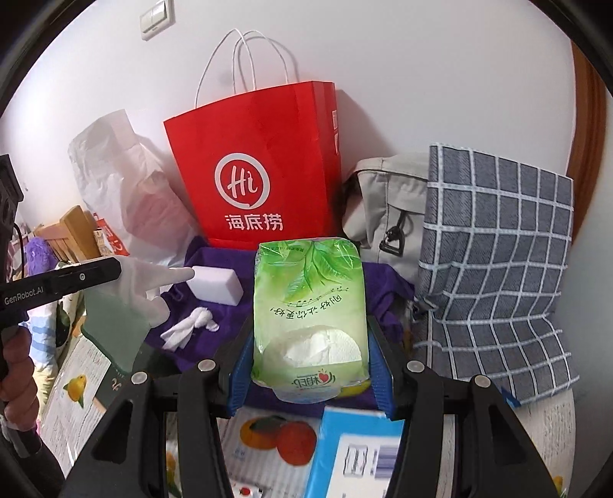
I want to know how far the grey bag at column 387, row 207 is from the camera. 11.5 inches
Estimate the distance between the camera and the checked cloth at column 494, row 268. 8.7 inches
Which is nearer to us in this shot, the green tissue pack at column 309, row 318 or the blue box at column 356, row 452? The green tissue pack
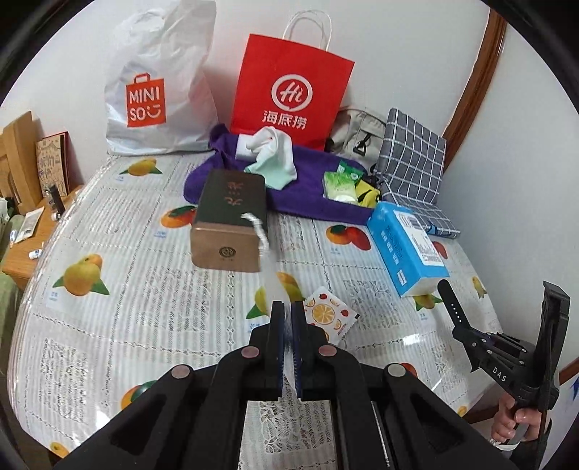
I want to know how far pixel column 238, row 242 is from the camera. 8.7 inches
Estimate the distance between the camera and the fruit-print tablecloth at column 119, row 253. 8.7 inches
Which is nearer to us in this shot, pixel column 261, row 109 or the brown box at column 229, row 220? The brown box at column 229, row 220
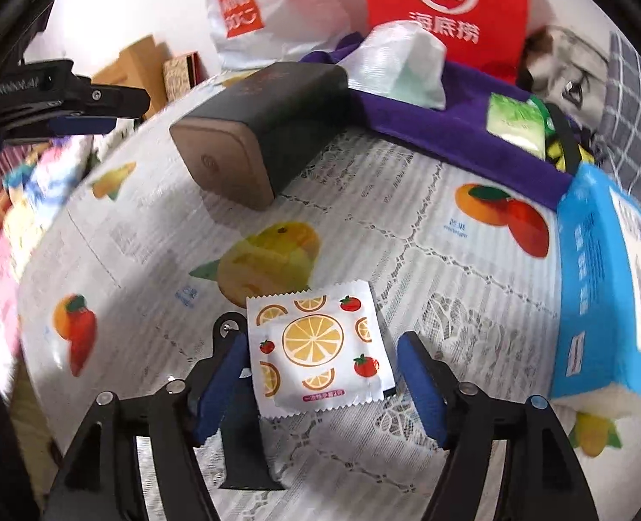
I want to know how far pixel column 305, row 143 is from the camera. 6.7 inches
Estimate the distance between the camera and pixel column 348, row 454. 3.7 inches
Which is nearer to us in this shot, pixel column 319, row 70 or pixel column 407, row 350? Pixel column 407, row 350
